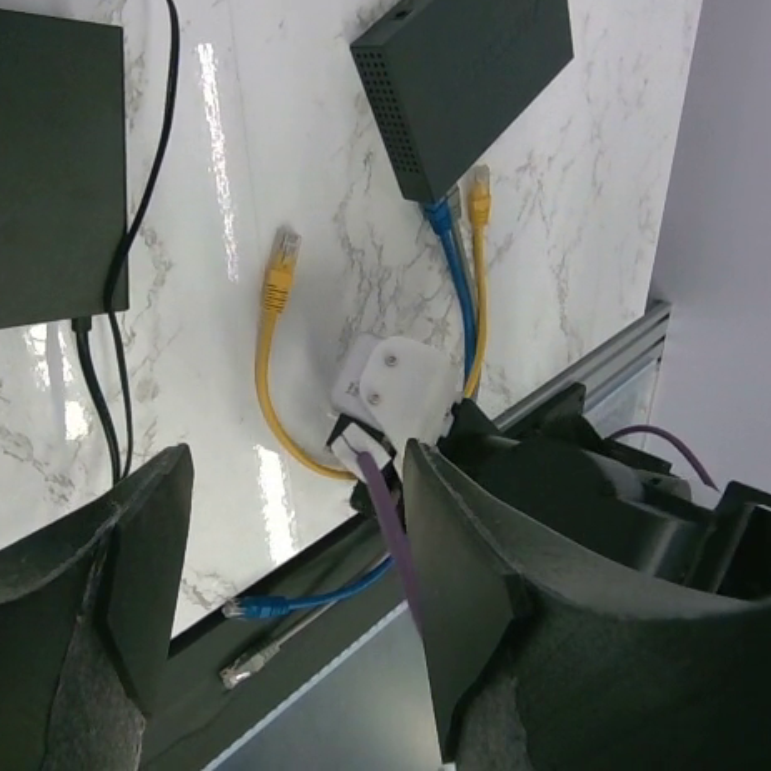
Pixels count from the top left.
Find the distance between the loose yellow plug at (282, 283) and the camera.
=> Approximately 13.8 in
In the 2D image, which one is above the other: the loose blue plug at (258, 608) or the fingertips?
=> The fingertips
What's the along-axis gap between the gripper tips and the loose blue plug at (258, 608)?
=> Approximately 2.8 in
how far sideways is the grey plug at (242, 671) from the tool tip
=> Left by 1.5 in
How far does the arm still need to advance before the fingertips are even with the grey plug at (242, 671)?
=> Approximately 1.8 in
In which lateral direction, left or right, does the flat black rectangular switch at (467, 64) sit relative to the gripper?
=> Right
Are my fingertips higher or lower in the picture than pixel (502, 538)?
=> Higher
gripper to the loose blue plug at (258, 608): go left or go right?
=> Left
